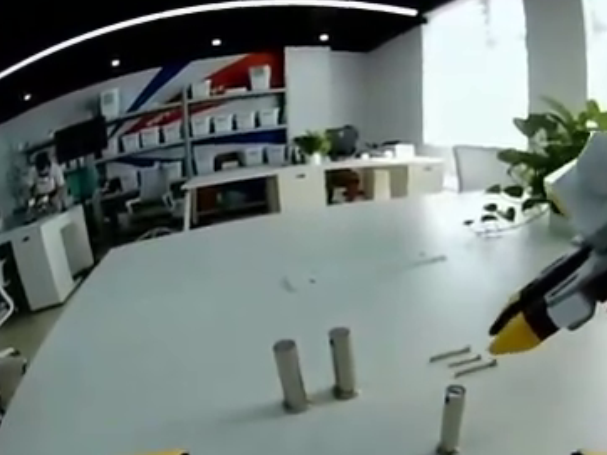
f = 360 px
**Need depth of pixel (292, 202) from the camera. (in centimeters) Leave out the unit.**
300.0

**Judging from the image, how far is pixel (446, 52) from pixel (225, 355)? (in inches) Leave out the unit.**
171.4

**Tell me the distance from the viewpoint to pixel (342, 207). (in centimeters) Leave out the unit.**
115.3

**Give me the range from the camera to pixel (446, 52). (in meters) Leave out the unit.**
3.673

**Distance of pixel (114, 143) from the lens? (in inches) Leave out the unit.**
182.0

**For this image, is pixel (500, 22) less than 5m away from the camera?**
Yes

